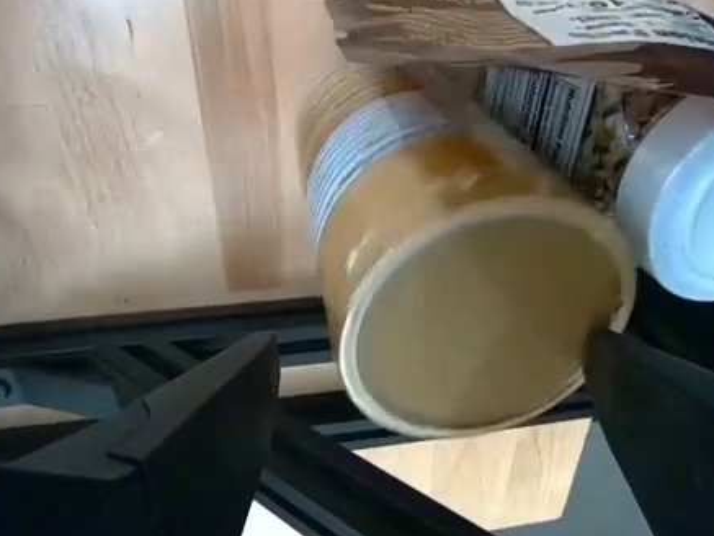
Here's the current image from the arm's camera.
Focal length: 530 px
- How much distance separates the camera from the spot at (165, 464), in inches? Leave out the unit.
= 3
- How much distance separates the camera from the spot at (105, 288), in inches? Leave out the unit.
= 8
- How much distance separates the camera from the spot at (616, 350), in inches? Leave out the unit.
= 4
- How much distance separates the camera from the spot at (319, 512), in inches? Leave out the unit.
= 5
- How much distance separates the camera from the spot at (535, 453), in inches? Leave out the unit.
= 11
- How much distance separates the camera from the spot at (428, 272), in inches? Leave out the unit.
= 3
